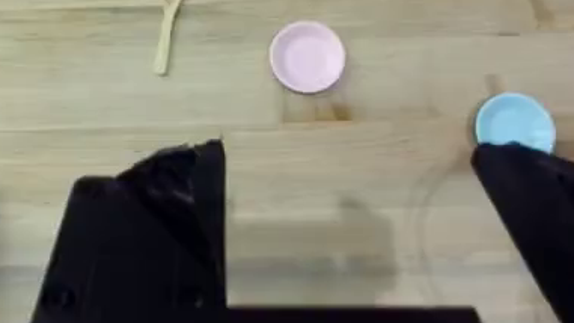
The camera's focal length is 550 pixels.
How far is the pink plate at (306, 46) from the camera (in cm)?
58.0
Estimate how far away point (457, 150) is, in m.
0.566
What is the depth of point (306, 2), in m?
0.608
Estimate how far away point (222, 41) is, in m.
0.599
